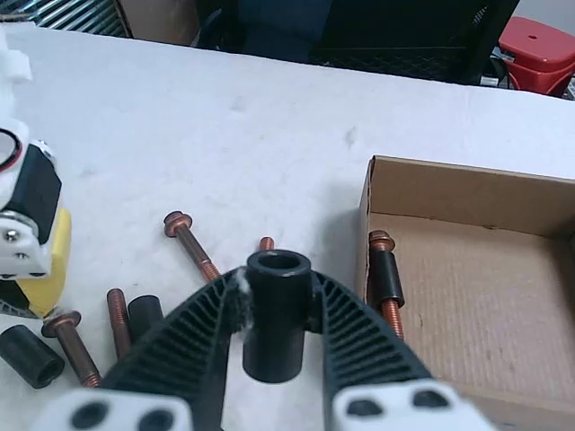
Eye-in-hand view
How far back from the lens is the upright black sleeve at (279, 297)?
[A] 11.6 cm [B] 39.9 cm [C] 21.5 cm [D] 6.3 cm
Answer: [A]
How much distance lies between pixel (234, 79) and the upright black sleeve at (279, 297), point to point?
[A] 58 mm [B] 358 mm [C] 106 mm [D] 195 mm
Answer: [B]
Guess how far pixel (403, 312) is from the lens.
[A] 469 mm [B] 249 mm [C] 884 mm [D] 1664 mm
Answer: [B]
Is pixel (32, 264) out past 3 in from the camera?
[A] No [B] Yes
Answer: [B]
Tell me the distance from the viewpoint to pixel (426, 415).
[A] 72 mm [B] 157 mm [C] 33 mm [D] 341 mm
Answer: [A]
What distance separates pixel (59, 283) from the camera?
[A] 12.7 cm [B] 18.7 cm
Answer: [B]
